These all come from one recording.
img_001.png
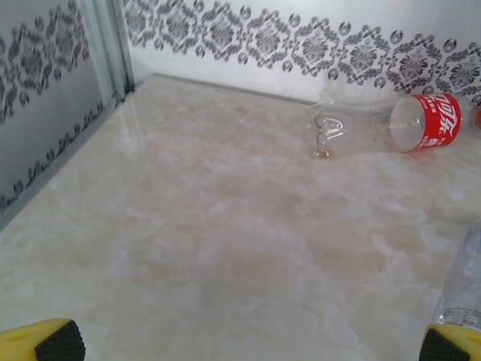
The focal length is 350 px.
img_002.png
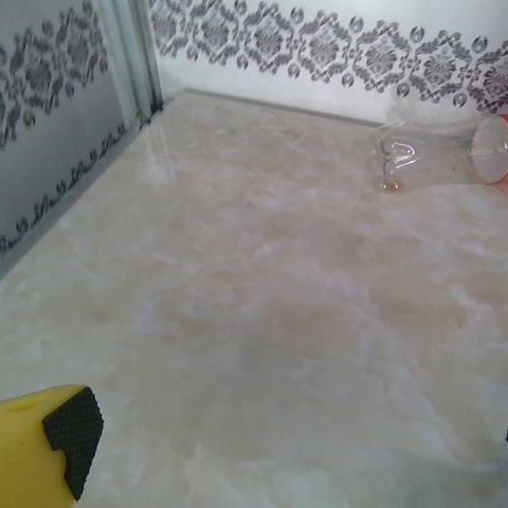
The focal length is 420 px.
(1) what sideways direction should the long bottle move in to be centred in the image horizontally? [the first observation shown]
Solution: Left.
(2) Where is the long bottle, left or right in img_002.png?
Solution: Right.
